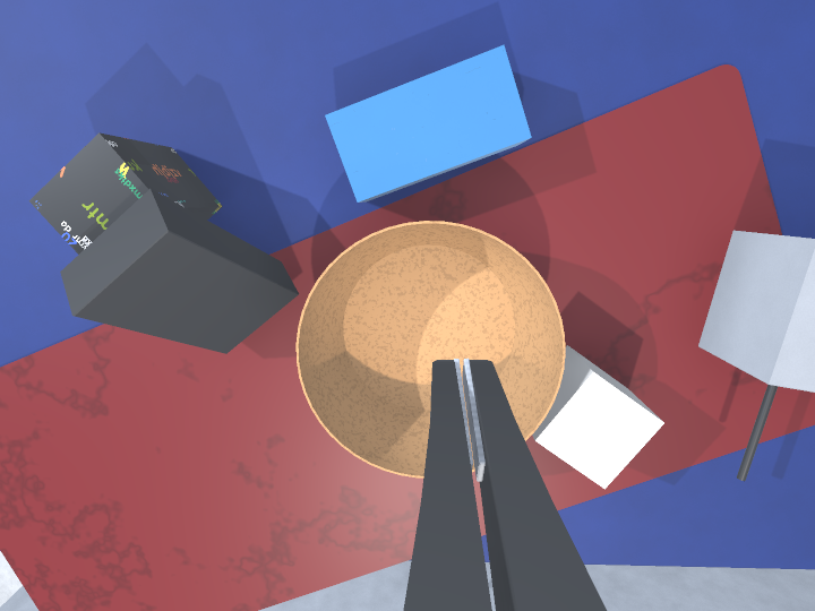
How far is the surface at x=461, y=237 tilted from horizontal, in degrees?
71°

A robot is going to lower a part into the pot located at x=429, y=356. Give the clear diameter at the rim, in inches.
5.4 inches

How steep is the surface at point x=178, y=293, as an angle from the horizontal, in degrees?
56°

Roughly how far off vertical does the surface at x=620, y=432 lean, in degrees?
90°

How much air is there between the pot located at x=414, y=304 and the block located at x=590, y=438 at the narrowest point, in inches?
0.4 inches

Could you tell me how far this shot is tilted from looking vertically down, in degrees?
12°

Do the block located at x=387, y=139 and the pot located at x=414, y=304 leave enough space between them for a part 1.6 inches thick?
No

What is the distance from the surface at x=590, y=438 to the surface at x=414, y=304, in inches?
4.9 inches

